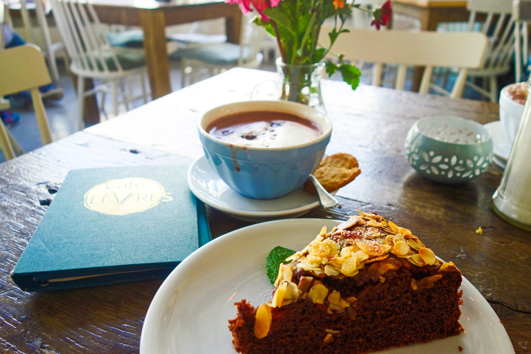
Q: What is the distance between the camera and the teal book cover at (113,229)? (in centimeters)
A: about 41.9 cm
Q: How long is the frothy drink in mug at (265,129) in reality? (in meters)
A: about 0.120 m
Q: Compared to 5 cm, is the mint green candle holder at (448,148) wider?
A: yes
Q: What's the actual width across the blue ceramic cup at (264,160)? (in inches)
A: about 4.5 in
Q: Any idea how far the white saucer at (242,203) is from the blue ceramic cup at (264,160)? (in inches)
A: about 2.4 in
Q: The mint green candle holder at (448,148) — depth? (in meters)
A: about 0.499 m
